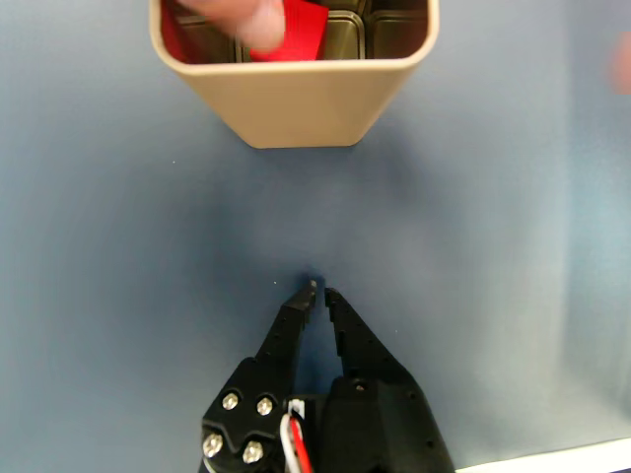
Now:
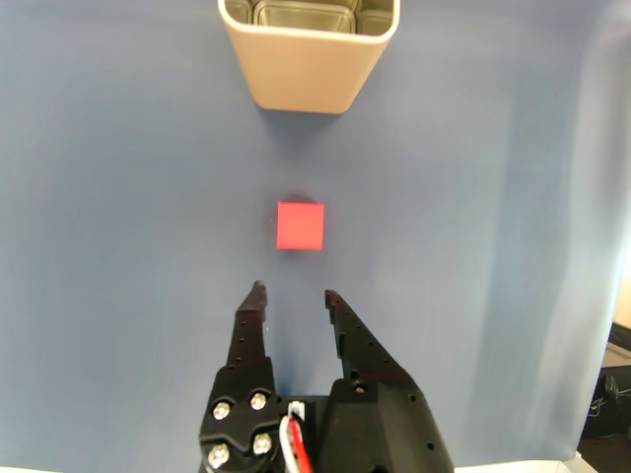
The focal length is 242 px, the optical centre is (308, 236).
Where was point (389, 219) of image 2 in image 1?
[414, 129]
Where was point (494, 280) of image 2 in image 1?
[570, 192]
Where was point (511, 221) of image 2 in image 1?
[579, 109]
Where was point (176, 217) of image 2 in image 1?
[135, 168]
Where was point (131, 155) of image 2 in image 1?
[71, 99]
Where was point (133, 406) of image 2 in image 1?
[117, 418]
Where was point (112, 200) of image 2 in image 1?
[56, 159]
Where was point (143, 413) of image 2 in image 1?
[131, 425]
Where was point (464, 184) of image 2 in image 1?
[509, 68]
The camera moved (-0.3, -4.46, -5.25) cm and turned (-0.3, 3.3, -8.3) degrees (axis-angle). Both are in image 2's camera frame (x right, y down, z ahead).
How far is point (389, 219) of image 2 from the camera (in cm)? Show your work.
In image 1: (414, 129)
Lens distortion: small
Without the rotation = (414, 129) rotated by (0.3, -3.3, 8.3) degrees = (412, 145)
Shift in y = 145 - 219 = -74 px
Pixels from centre = 145 - 236 = -91 px
Depth = (focal length * move down - pixels from centre * move ahead) / shift = (242 * (-4.46) - (-91) * (-5.25)) / (-74) = (-1079.32 - 477.75) / (-74) = -1557.07 / (-74) = 21.0 cm
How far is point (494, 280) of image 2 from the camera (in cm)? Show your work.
In image 1: (570, 192)
Lens distortion: small
Without the rotation = (570, 192) rotated by (0.3, -3.3, 8.3) degrees = (545, 228)
Shift in y = 228 - 280 = -52 px
Pixels from centre = 228 - 236 = -8 px
Depth = (focal length * move down - pixels from centre * move ahead) / shift = (242 * (-4.46) - (-8) * (-5.25)) / (-52) = (-1079.32 - 42) / (-52) = -1121.32 / (-52) = 21.6 cm
